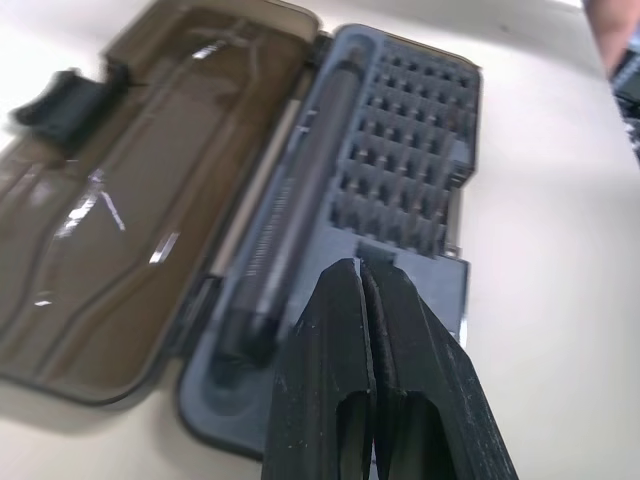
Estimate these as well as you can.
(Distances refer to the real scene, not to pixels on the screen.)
how far point 388,332 from point 455,139 -> About 0.137 meters apart.
Depth of point 344,174 from the viewer? -> Close to 0.156 meters.
depth of point 250,248 -> I'd estimate 0.131 meters.
Which is further off, point 181,178 or point 56,443? -> Point 181,178, it's more distant.
how far away is point 388,332 from the camera in this shot -> 0.064 meters, roughly.
